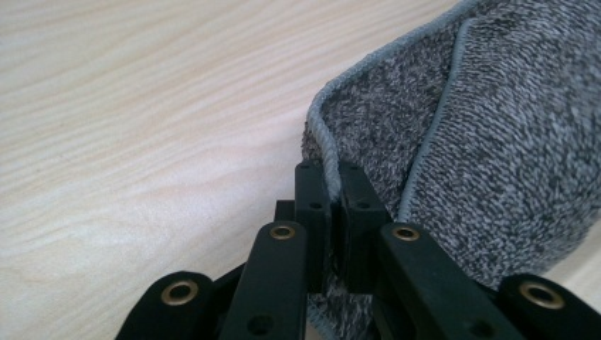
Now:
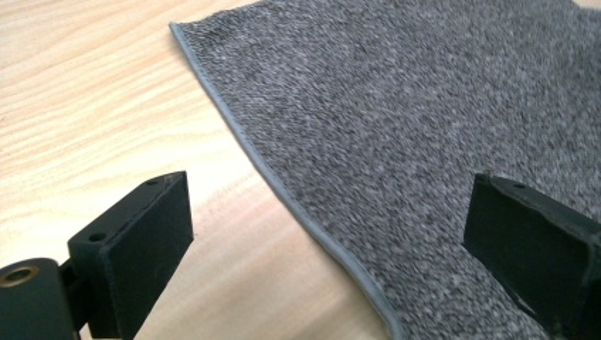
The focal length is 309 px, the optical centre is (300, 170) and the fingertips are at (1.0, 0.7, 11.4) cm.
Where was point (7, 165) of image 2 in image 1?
[67, 171]
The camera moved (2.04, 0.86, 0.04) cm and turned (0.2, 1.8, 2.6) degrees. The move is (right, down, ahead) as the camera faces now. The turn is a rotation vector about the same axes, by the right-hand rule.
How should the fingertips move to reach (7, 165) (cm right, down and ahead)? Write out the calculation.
Match in image 1: (67, 171)
Lens distortion: small
With the camera's turn undone = (67, 171) rotated by (-0.2, -1.8, -2.6) degrees = (52, 183)
Shift in x = 52 - 7 = 45 px
Pixels from centre = 52 - 300 = -248 px
Depth = (focal length * move right - pixels from centre * move ahead) / shift = (309 * 2.04 - (-248) * 0.04) / 45 = (630.36 - (-9.92)) / 45 = 640.28 / 45 = 14.2 cm
Right of the camera = (x - centre x) * depth / focal length = (7 - 300) * 14.2 / 309 = -13.5 cm
Down from the camera = (y - centre y) * depth / focal length = (165 - 170) * 14.2 / 309 = -0.2 cm
Offset = (right, down, depth) - fingertips = (-13.5, -0.2, 14.2) - (1.0, 0.7, 11.4) = (-14.5, -0.9, 2.8) cm
Would closing now pinch that exact spot? no
